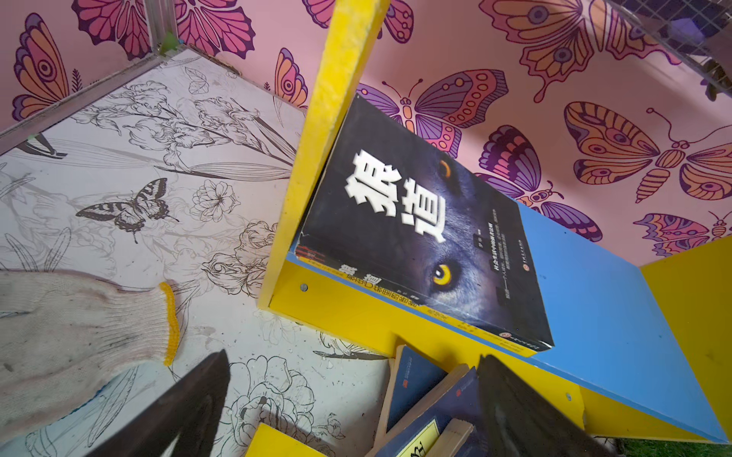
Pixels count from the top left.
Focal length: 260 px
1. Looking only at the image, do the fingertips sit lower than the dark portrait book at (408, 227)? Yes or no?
Yes.
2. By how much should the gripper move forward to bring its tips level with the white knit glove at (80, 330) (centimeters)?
9.8 cm ahead.
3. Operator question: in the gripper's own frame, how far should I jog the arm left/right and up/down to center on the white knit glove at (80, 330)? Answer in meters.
Move the gripper 0.240 m left and 0.092 m down.
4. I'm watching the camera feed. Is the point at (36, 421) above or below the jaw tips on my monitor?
In the 2D image, the point at (36, 421) is below the jaw tips.
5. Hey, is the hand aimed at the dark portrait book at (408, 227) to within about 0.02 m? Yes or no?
No.
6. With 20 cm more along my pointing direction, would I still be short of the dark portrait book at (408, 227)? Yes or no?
No.
